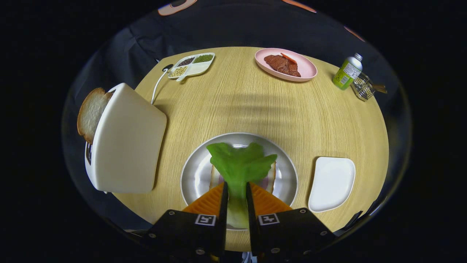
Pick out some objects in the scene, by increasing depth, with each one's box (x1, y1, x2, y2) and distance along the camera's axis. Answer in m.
1. bread slice: [209, 162, 277, 193]; 0.192 m
2. round gray plate: [181, 133, 298, 206]; 0.205 m
3. brown meat piece: [264, 55, 301, 77]; 0.278 m
4. pink oval plate: [255, 48, 317, 82]; 0.299 m
5. white divided dish: [168, 52, 215, 82]; 0.325 m

